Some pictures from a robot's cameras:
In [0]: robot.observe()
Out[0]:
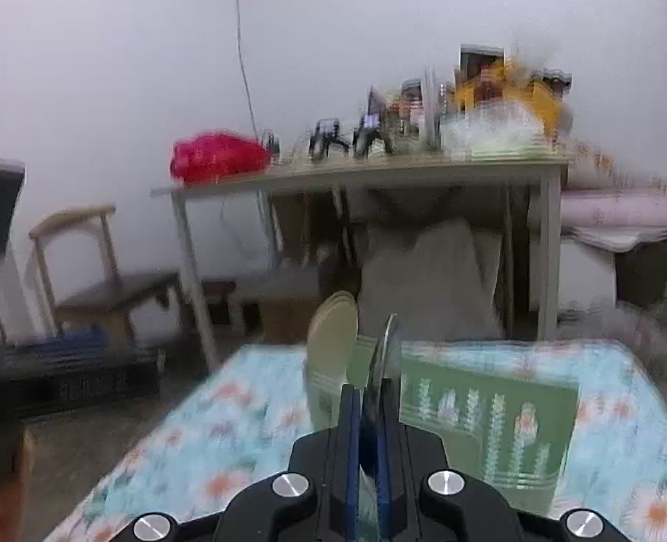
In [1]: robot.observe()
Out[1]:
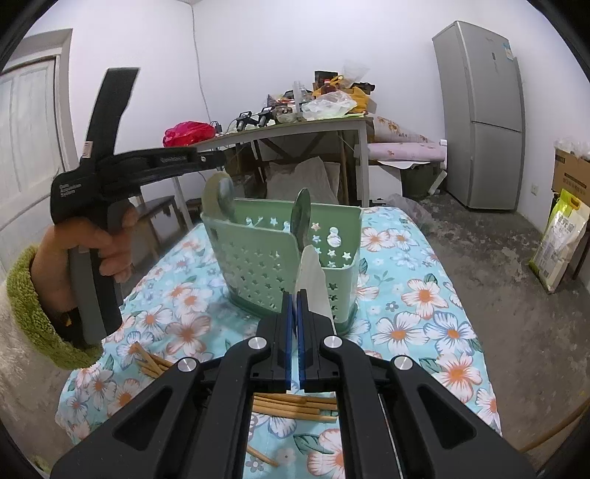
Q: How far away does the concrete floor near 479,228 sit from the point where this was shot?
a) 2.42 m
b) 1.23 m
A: b
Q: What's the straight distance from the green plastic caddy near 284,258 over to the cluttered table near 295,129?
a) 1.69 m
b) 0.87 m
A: b
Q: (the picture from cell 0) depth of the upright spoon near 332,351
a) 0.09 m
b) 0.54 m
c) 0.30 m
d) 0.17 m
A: c
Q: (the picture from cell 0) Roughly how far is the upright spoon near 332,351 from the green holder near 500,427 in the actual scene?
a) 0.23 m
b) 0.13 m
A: b
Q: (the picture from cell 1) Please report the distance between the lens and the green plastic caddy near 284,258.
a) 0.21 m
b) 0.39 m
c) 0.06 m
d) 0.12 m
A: a
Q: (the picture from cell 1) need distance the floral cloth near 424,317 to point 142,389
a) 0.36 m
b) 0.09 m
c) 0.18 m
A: a
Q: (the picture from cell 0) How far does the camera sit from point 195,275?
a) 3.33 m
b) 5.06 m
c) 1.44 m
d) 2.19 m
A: c
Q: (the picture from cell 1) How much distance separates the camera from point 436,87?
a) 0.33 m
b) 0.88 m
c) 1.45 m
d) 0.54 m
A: c
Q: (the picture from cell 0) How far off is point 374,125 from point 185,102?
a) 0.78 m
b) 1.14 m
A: b
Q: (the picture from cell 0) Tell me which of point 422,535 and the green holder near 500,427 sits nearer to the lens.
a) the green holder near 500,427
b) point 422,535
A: b
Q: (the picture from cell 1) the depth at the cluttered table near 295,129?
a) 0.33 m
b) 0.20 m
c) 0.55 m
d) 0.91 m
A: d
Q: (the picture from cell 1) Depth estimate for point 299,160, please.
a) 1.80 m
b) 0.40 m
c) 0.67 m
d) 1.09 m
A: a
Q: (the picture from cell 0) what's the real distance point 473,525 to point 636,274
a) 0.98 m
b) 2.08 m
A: b
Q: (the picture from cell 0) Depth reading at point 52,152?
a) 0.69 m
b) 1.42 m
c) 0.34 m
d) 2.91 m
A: b
